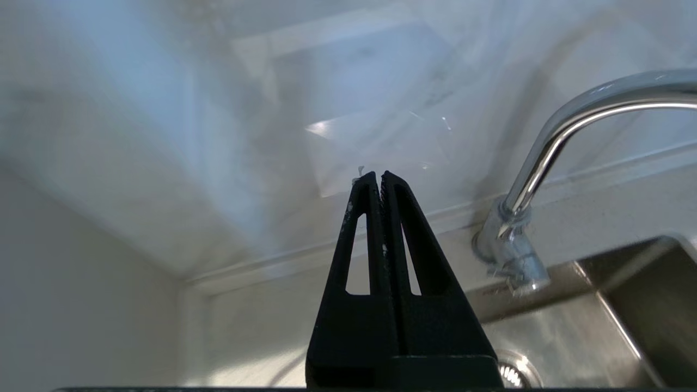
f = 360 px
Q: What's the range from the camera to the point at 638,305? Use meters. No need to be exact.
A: 0.57
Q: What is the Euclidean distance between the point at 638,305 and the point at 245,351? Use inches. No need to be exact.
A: 24
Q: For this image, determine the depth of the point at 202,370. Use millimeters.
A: 442
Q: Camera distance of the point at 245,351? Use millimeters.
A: 454
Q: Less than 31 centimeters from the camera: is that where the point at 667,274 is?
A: No
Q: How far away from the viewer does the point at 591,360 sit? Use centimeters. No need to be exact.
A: 60
